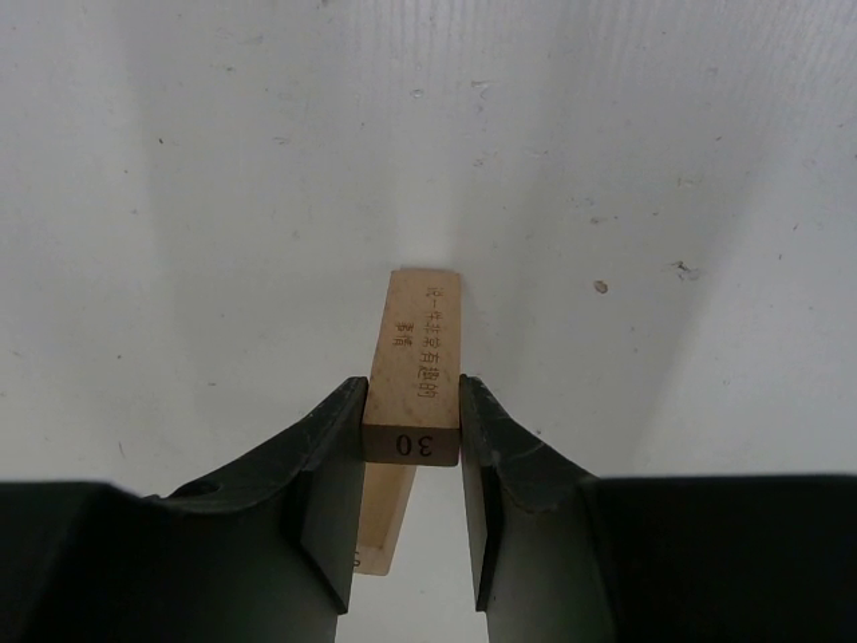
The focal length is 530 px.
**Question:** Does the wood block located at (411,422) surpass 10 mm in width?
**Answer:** Yes.

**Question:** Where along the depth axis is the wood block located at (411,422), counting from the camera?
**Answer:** 130 mm.

